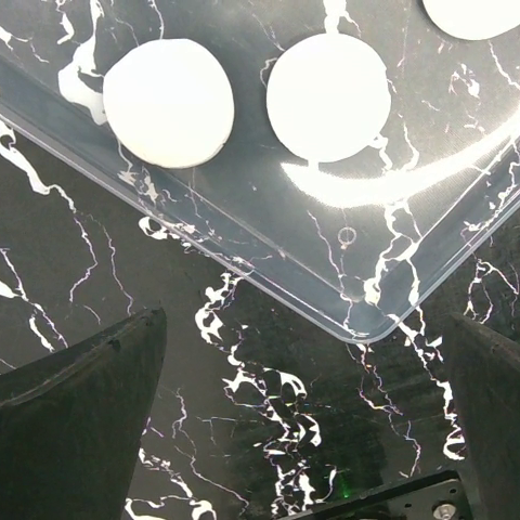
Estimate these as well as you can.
width across the dough located at (169, 102) ... 6.2cm
the dough located at (169, 102) observed depth ... 22.4cm
